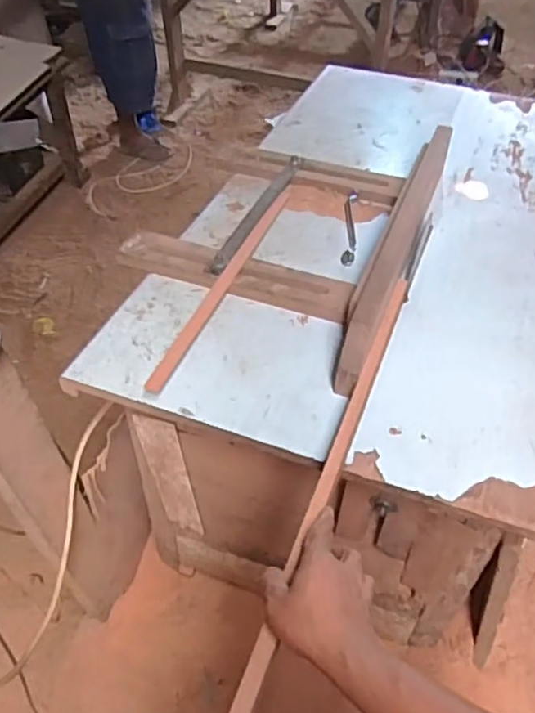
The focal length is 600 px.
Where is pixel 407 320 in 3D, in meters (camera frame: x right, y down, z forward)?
(0.207, -0.054, 0.894)

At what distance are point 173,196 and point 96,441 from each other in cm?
164.1

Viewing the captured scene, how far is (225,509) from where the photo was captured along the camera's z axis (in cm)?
108.9

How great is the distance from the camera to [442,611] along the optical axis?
3.493ft

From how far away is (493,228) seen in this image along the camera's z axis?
1.076m

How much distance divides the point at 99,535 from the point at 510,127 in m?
1.209

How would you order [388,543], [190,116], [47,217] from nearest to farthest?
1. [388,543]
2. [47,217]
3. [190,116]

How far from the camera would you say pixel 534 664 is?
1.289m

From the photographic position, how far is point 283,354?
849 millimetres

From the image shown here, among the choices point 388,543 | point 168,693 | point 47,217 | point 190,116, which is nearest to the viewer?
point 388,543

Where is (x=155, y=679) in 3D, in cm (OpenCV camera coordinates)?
(-24.1, 69.2, 127.4)

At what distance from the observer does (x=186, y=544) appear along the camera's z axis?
4.140 feet

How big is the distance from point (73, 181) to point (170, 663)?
5.691ft

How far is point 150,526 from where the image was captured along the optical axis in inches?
50.74

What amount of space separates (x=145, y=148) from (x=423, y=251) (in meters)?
1.838

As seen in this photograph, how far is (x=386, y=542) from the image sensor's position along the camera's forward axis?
95.7 centimetres

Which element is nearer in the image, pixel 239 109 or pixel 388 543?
pixel 388 543

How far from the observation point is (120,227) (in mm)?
2332

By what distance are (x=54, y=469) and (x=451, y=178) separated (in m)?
0.903

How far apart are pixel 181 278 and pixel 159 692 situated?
35.47 inches

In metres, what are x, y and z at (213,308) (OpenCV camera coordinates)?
(-0.081, -0.072, 0.901)

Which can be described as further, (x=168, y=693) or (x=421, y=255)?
(x=168, y=693)

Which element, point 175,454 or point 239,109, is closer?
point 175,454
